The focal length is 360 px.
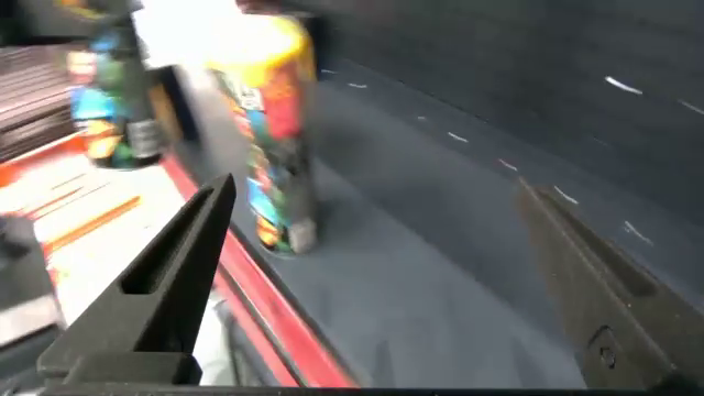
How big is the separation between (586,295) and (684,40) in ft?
0.996

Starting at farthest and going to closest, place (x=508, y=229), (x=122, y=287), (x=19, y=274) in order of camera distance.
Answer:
(x=19, y=274)
(x=508, y=229)
(x=122, y=287)

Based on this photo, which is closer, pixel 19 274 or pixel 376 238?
pixel 376 238

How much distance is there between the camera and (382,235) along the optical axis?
389 mm

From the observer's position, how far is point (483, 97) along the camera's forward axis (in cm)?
41.7

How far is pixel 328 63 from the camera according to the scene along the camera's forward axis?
24.43 inches

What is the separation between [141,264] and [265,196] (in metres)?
0.242

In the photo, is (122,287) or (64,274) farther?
(64,274)

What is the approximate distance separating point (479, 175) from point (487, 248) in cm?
11.5

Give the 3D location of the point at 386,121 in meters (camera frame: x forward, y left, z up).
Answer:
(0.548, -0.053, 0.117)

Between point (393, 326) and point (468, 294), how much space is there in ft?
0.256

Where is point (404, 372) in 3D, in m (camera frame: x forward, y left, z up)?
(0.288, -0.042, -0.140)

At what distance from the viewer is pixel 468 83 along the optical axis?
0.426 m

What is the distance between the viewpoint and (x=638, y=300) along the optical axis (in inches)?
2.90

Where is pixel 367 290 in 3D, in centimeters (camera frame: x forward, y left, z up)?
(34.1, -1.5, -8.8)

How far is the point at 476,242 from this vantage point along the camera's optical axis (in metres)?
0.377

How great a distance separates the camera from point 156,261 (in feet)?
0.279

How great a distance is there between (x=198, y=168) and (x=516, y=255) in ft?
1.307

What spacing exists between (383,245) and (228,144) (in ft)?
0.920

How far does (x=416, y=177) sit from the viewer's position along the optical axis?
1.490 feet

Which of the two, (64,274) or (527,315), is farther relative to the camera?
(64,274)

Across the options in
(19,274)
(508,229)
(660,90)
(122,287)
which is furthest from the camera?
(19,274)

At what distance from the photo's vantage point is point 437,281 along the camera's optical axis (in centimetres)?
34.6
